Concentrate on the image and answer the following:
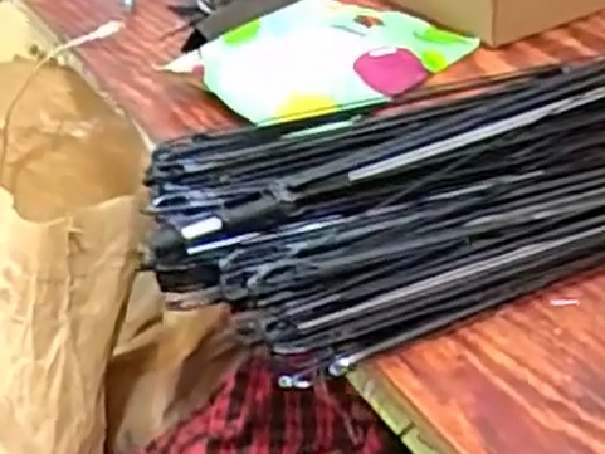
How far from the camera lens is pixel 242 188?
52.3cm

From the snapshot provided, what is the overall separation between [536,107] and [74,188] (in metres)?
0.63

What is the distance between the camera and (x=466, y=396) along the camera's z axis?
1.401ft

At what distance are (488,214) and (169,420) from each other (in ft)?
1.33

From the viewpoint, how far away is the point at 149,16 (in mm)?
920

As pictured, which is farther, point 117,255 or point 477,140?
point 117,255

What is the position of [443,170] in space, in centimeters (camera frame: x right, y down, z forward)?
(7.6, -3.1, 52.1)

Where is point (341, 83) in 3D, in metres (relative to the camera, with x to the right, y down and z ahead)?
(0.029, -0.108, 0.721)

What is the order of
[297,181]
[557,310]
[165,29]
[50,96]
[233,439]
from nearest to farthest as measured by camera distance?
[557,310], [297,181], [233,439], [165,29], [50,96]

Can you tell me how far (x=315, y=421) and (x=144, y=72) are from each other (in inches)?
12.42

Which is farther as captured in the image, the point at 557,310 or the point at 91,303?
the point at 91,303

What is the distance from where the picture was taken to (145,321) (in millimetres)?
1139

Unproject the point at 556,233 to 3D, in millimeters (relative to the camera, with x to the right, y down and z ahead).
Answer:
(130, 3, 495)

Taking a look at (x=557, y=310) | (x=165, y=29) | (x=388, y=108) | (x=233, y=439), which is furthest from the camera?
(x=165, y=29)

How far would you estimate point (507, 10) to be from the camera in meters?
0.84

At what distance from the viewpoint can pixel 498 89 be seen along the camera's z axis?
57.3 cm

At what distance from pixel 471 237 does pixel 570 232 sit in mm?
53

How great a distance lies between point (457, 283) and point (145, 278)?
670 mm

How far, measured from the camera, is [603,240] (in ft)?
1.63

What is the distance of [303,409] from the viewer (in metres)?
0.71

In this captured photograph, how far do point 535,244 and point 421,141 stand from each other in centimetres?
8.8

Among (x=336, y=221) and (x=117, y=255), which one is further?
(x=117, y=255)

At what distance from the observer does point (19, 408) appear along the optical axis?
76.6 centimetres
